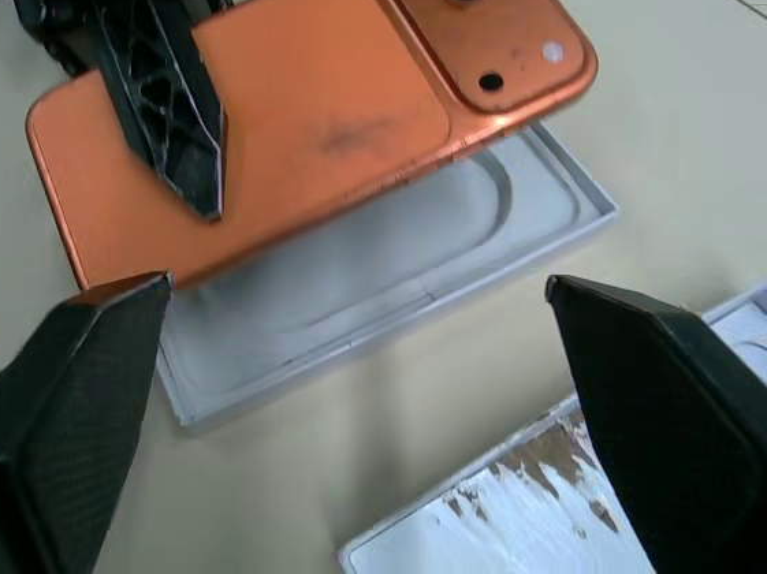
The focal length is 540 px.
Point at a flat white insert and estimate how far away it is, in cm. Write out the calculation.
Location: (492, 211)
Edge pixels: (162, 373), (582, 167)
Size in pixels = √((582 - 162)² + (373 - 167)²) = 468 px
True size ≈ 17.9 cm
Depth = focal length · true size / size in pixels = 540 · 17.9 / 468 = 20.7 cm
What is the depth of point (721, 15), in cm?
26.2
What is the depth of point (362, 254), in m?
0.207
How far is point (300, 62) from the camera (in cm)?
14.6
